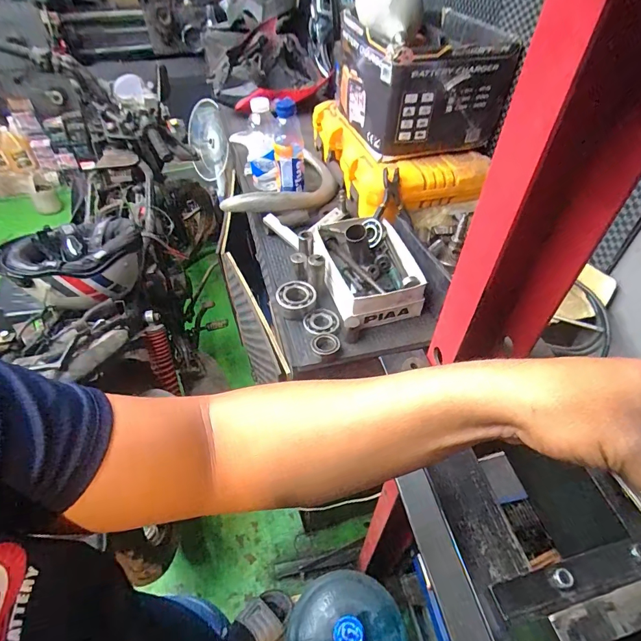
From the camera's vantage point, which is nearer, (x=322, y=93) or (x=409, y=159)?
(x=409, y=159)

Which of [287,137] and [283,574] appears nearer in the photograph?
[287,137]

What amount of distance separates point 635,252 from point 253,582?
4.190ft

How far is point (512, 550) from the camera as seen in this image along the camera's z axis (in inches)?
12.94

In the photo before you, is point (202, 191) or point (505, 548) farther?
point (202, 191)

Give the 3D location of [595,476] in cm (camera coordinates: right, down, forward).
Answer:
(25.7, 14.6, 37.1)

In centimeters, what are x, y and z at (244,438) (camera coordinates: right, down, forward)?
(-5.7, 8.9, 29.7)

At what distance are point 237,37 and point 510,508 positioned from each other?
5.565ft

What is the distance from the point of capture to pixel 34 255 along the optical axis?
900 millimetres

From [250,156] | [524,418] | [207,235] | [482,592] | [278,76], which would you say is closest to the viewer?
[524,418]

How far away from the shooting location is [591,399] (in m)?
0.23

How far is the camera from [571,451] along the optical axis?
230 millimetres

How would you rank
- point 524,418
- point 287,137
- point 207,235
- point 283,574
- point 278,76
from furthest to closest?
point 207,235
point 278,76
point 283,574
point 287,137
point 524,418

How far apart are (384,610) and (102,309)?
890mm

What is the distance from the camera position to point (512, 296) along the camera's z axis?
35.4 cm

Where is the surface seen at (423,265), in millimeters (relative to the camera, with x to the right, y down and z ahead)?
(189, -102, 727)

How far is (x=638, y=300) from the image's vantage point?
63.1 cm

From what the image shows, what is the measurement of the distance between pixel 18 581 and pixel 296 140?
32.61 inches

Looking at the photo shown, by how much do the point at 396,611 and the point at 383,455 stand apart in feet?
2.64

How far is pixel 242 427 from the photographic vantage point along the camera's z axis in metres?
0.30

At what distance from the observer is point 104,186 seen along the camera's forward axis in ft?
4.78

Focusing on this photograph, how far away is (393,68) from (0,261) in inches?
34.33

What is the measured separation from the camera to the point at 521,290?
35.0 cm
